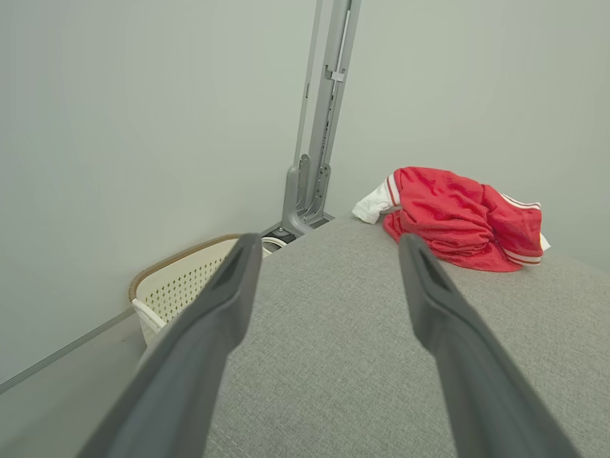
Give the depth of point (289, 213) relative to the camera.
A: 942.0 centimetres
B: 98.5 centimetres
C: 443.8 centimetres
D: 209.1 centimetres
B: 98.5 centimetres
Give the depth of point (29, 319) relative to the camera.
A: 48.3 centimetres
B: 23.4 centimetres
A: 48.3 centimetres
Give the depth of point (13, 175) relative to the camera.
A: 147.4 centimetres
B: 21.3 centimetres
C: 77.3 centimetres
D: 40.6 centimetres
D: 40.6 centimetres
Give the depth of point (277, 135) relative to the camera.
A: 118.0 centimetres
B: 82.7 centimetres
B: 82.7 centimetres
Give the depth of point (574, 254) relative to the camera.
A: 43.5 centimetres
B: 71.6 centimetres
B: 71.6 centimetres
